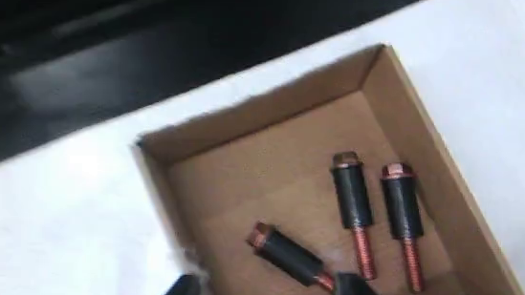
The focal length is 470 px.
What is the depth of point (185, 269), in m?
0.300
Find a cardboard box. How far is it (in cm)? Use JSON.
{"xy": [243, 164], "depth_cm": 31.4}
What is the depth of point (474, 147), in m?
0.313
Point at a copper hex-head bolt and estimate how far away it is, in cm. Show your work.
Position in the image: (404, 222)
Endpoints: (395, 163), (417, 293)
Apparent size = √((417 − 395)² + (293 − 163)²) = 132 px
True size ≈ 8.2 cm
Distance = focal length × true size ÷ apparent size = 470 × 8.2 ÷ 132 = 29.2 cm
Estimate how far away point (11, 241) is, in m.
0.306
